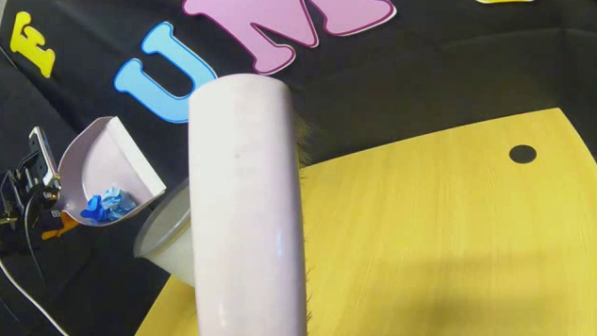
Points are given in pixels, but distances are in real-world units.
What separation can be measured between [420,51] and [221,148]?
642 millimetres

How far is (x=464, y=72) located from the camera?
572mm

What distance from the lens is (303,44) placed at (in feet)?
2.18

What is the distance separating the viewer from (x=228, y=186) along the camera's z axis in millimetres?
88

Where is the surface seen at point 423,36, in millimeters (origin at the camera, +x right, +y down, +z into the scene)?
(273, -332, 550)

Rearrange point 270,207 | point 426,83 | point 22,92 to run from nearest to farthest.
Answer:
point 270,207, point 426,83, point 22,92

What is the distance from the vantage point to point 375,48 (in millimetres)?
616

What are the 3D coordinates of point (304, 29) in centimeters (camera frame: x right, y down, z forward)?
(2.7, -36.5, 63.4)

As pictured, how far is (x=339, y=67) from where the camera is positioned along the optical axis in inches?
26.89

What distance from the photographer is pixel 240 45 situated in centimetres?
71.2

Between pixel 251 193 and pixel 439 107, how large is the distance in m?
0.70

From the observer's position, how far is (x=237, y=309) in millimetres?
77

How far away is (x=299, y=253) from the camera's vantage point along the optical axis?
0.09m

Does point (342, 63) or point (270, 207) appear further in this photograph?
point (342, 63)

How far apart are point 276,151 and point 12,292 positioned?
1612 millimetres

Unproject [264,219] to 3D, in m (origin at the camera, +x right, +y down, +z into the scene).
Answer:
(-0.010, 0.017, 0.087)

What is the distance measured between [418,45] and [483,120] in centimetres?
25.1

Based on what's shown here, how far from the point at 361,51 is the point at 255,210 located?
655 mm

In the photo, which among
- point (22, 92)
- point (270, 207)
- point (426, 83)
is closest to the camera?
point (270, 207)

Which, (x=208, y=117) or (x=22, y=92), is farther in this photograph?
(x=22, y=92)

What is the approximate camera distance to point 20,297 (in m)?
0.84

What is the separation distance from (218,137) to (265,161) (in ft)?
0.06

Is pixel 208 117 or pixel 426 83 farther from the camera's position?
pixel 426 83
